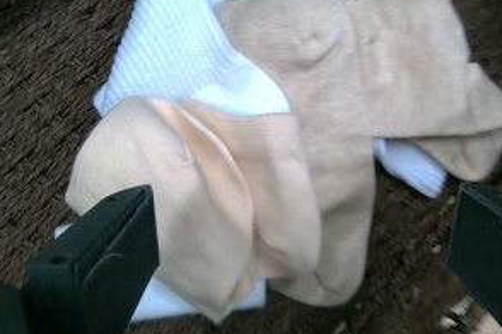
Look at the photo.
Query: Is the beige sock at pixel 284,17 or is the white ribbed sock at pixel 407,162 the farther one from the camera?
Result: white ribbed sock
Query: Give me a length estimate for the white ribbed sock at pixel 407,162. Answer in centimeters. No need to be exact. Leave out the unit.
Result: 5
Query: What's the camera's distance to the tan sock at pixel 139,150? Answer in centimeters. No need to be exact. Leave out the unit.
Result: 14
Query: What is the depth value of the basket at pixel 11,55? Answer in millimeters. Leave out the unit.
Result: 177
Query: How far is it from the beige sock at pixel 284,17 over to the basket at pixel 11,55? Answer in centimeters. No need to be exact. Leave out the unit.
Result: 13
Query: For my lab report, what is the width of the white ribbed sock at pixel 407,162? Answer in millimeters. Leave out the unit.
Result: 18
